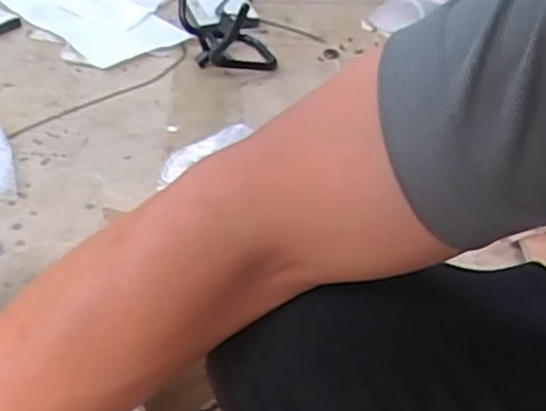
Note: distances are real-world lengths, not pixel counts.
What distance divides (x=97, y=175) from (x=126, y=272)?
99.7cm

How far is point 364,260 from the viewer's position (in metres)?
0.273

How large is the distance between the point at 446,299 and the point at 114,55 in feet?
5.340

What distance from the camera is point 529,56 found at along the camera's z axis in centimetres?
23.6

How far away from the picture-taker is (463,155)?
0.802 feet

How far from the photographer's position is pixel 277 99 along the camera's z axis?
57.50 inches

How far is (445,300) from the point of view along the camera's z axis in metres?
0.325

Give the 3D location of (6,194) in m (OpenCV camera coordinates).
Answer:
(-0.467, -0.020, 1.139)

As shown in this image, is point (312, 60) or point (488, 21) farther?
point (312, 60)

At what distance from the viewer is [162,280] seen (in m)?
0.266

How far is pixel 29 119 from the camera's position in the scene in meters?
1.343

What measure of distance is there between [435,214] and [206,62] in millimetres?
1329

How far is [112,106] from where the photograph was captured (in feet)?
4.597

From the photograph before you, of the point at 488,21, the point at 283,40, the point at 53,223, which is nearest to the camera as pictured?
the point at 488,21

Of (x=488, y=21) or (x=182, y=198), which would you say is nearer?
(x=488, y=21)

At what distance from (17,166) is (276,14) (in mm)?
827

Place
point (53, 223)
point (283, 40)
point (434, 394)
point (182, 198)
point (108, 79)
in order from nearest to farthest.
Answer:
point (182, 198) < point (434, 394) < point (53, 223) < point (108, 79) < point (283, 40)

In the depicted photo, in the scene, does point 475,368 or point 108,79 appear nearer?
point 475,368

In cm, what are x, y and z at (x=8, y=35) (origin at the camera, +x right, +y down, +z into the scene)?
(-66.6, -42.8, 164.9)

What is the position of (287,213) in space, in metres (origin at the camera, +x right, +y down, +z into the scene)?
(0.006, 0.003, 0.264)

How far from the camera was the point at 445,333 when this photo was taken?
1.045 feet

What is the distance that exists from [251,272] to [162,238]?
4.1cm

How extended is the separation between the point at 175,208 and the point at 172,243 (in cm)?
1.6
